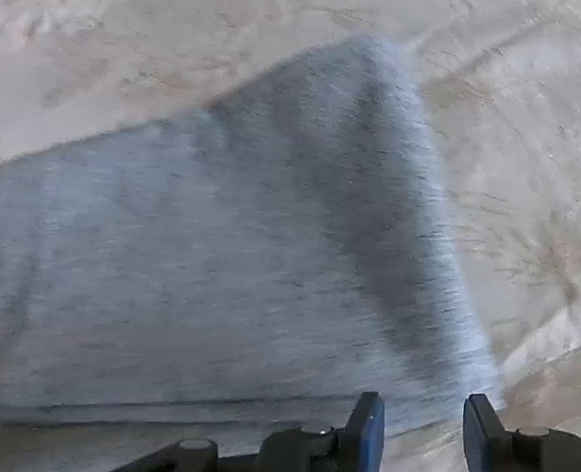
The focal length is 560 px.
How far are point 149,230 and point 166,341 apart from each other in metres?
0.056

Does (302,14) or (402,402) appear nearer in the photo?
(402,402)

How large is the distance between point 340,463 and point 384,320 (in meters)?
0.095

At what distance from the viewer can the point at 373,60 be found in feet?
0.848

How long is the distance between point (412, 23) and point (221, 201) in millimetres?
145

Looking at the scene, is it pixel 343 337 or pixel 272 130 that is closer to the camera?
pixel 343 337

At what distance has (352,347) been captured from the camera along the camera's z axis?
179mm

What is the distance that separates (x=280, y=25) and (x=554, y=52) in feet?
0.510

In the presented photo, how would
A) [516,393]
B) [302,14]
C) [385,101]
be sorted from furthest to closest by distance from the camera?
[302,14], [385,101], [516,393]

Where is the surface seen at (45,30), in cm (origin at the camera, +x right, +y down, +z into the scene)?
(-21.5, -17.1, 41.4)

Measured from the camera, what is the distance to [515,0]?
0.277 metres

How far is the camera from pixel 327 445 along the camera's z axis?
9.2 cm

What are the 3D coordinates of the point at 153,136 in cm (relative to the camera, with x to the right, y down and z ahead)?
(-7.2, -5.1, 27.7)

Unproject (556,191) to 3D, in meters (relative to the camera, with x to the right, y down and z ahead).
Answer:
(0.102, -0.018, 0.196)

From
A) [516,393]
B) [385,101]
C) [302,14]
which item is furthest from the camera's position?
[302,14]

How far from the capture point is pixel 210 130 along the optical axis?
26.5 centimetres

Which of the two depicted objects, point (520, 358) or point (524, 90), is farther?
point (524, 90)

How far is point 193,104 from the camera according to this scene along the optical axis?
0.933 feet

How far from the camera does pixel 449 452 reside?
15.3cm

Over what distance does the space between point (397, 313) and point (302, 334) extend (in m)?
0.033

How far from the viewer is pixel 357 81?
25.4 centimetres

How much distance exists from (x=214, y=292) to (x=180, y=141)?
0.305ft

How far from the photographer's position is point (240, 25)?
322 mm
